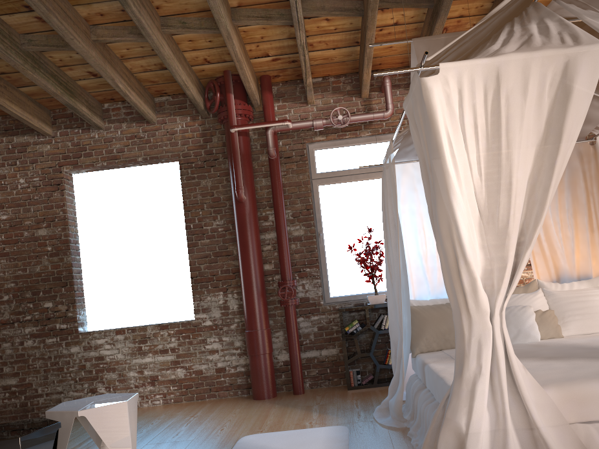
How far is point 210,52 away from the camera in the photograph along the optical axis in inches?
220

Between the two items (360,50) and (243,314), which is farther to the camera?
(243,314)

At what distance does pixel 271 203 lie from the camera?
6289mm

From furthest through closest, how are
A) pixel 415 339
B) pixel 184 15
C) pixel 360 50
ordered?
pixel 360 50 > pixel 184 15 > pixel 415 339

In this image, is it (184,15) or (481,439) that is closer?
(481,439)

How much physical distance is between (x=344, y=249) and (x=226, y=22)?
273 centimetres

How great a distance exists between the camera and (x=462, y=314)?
8.67 ft

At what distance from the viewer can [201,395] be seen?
6.14 meters

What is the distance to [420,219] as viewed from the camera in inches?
193

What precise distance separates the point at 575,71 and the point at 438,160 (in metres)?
0.75

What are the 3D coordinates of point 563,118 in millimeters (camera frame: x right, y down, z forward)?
(1224, -491, 2635)

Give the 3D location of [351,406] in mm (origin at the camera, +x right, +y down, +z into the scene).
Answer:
(476, 1629, 4997)

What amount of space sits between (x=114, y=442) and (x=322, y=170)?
3.65 meters

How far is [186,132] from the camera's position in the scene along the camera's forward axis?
644 centimetres

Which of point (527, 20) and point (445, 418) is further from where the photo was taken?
point (527, 20)

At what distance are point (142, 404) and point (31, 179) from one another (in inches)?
109

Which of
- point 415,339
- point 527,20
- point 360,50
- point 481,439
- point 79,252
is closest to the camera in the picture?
point 481,439

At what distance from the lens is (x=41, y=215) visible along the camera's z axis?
6.46 metres

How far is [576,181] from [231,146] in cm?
328

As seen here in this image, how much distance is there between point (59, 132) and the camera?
654 cm

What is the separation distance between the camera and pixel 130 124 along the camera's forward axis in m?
6.49

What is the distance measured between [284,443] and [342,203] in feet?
9.84

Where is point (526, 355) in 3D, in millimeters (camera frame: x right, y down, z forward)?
(1519, 870, 3692)
